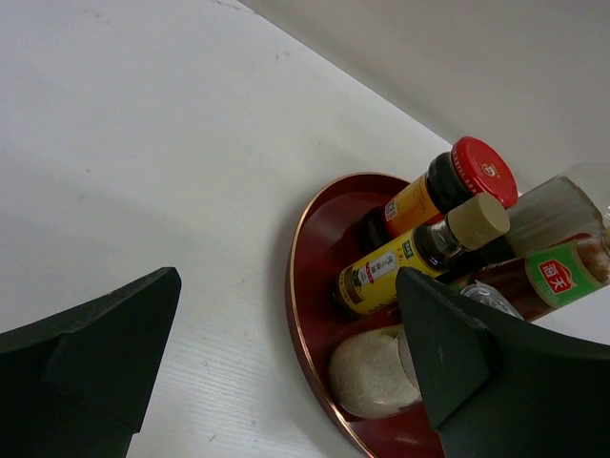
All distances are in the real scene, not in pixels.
Query: Any idea how far the spot at pixel (x=436, y=307) is from the spot at pixel (x=551, y=226)?
Result: 10.5 inches
Query: Does the spot at pixel (x=436, y=307) or the spot at pixel (x=471, y=54) sit farther from the camera?
Result: the spot at pixel (x=471, y=54)
Query: Is the spot at pixel (x=35, y=332) less than 1 inch away from where the picture was taken? (Y/N)
Result: N
Query: Say the depth of the spot at pixel (x=519, y=23).
Result: 18.5 inches
Query: Distance of the spot at pixel (x=306, y=197) from the lens?
Result: 14.6 inches
Query: In this picture, how far from the camera is the spot at pixel (x=148, y=350)?
Result: 4.8 inches
Query: how about the spot at pixel (x=551, y=226), is it farther than 25 inches from the camera
(Y/N)
Result: N
